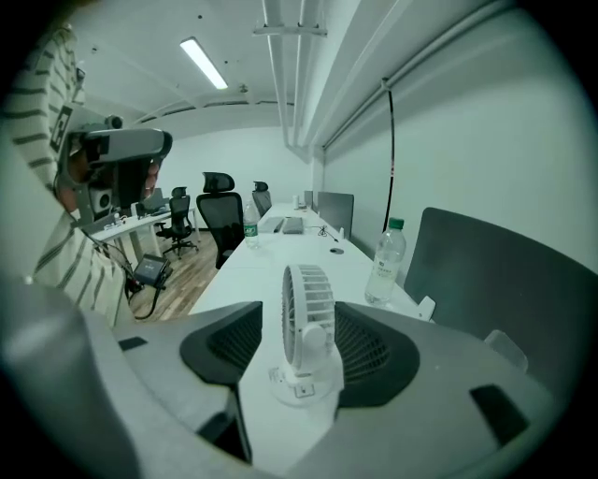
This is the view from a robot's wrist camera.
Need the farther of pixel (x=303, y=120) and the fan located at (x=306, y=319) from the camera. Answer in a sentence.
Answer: It's pixel (x=303, y=120).
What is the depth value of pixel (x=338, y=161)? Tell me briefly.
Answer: Estimated at 1.65 meters.
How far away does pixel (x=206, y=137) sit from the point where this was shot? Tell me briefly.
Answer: Roughly 2.67 meters from the viewpoint.
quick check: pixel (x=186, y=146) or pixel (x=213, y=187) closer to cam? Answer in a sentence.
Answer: That would be pixel (x=213, y=187).
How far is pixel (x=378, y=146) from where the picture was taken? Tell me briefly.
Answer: 0.81 meters.
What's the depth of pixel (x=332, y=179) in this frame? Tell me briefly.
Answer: Looks like 1.95 meters.
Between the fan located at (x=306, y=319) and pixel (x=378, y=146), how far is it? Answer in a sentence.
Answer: The distance is about 1.14 meters.
